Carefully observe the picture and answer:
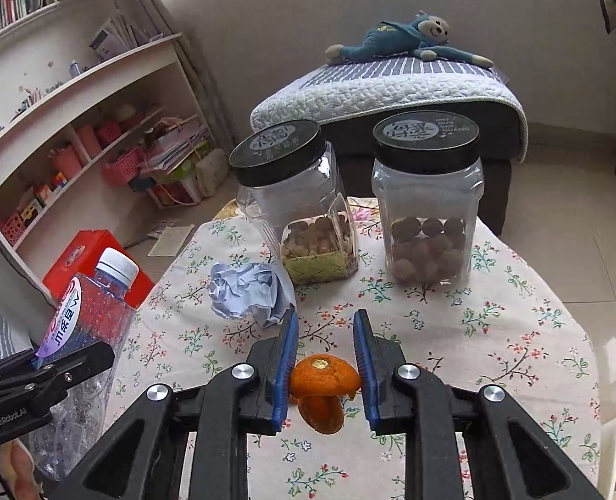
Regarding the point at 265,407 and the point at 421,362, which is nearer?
the point at 265,407

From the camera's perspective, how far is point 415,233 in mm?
240

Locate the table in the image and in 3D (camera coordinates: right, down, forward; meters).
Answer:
[511,317], at (0.199, 0.067, 0.221)

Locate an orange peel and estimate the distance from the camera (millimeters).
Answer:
(323,383), 95 millimeters

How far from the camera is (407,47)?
58.5cm

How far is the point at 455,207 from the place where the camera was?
20.5cm

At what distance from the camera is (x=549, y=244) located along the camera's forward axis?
0.514m

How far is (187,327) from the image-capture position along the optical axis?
347 mm

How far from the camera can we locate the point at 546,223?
55.6cm

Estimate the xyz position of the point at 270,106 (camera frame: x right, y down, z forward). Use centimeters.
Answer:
(-8.8, -31.7, 56.9)

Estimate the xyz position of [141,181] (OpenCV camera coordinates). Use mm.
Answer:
(-786, -316, 1139)

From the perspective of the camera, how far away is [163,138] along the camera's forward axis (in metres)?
0.977

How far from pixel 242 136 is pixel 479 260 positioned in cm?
128.0

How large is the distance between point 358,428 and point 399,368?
172 mm

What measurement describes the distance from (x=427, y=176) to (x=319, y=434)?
232mm

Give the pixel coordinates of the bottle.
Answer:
(85,317)

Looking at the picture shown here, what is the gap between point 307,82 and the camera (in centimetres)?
59.6

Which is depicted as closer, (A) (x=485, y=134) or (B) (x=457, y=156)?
(B) (x=457, y=156)

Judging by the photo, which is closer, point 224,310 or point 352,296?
point 224,310

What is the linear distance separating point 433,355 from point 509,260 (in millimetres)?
154
